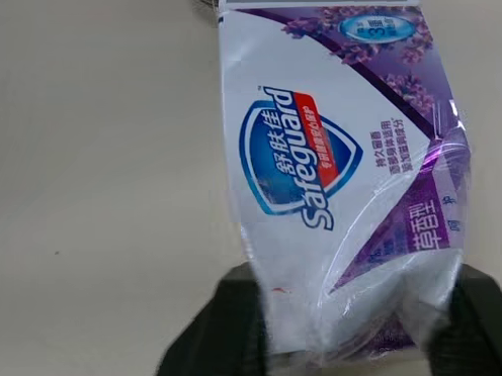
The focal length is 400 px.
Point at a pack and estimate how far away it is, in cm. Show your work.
Location: (347, 150)
Edge pixels: (230, 182), (467, 171)
Span in the image = sqrt((467 - 230)**2 + (182 - 171)**2) = 237 px
True span ~ 5.4 cm
Depth = focal length * true span / span in the image = 400 * 5.4 / 237 = 9.1 cm
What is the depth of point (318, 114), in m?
0.099
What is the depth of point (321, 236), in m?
0.085
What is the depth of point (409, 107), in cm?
10.1
